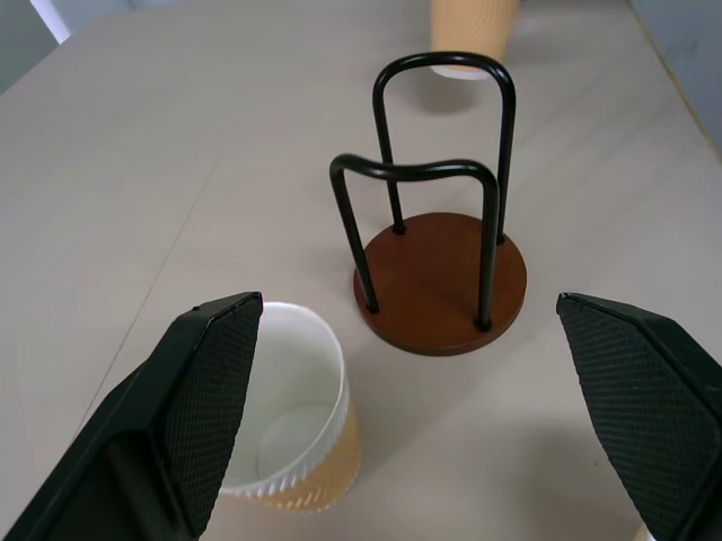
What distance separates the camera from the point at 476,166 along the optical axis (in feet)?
0.519

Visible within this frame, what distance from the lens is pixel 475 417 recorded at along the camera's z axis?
22.8 centimetres

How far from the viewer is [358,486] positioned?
0.219 metres

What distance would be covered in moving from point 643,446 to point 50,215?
1.556ft

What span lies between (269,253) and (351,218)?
5.40 inches

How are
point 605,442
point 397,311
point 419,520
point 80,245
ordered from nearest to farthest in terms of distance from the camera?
point 605,442 → point 419,520 → point 397,311 → point 80,245

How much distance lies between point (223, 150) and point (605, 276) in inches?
13.17

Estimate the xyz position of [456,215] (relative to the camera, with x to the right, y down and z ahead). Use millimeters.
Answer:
(65, -39, 299)

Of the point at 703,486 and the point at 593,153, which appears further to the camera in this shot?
the point at 593,153

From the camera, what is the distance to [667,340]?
0.072 m

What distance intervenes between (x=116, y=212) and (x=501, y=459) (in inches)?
14.22

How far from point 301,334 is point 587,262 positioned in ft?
0.617

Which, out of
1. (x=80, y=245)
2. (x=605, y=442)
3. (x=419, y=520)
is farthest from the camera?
(x=80, y=245)

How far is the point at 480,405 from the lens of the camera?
0.760ft

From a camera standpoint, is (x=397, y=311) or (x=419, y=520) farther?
(x=397, y=311)

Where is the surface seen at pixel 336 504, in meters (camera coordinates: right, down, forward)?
(-0.011, 0.113, 0.215)

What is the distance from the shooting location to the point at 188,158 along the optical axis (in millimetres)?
419

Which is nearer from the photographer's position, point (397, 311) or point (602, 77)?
point (397, 311)

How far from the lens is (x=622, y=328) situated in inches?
3.14

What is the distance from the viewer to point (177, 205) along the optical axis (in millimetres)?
378

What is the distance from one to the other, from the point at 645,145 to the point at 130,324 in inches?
15.35

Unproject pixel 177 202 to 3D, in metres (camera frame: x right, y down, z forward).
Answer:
(-0.155, -0.061, 0.380)

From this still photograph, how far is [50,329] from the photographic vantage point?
0.319 meters
